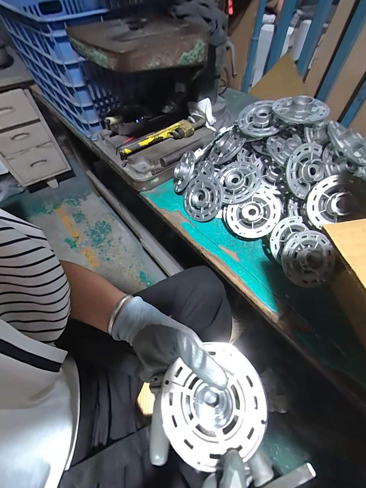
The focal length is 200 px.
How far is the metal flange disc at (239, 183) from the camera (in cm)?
46.9
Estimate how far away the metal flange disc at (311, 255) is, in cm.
39.9
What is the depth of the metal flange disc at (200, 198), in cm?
49.6
